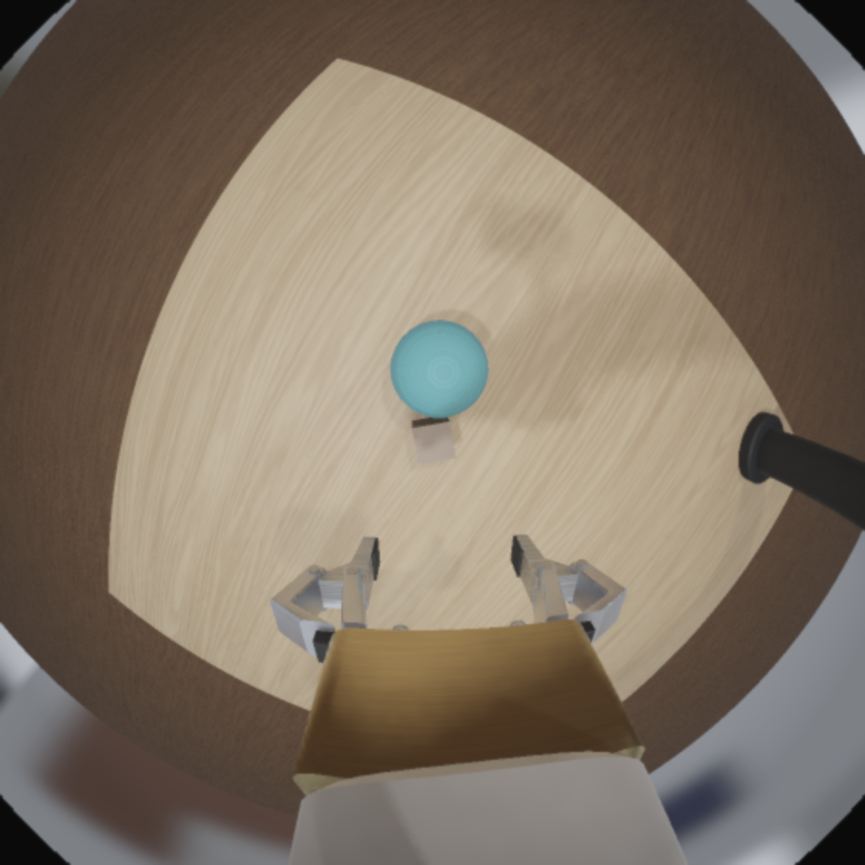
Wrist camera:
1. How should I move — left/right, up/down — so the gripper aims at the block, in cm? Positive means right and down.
[-0.3, -2.6]
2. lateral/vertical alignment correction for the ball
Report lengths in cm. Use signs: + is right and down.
[-0.1, -7.9]
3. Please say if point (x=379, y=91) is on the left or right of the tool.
left
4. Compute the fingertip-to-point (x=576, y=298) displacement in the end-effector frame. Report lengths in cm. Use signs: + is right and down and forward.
[11.7, -13.8, 13.5]
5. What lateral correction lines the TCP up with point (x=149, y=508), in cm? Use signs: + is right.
-30.6
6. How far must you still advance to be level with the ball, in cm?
6.6
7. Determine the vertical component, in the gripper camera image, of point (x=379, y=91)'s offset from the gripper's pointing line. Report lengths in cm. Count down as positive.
-33.6
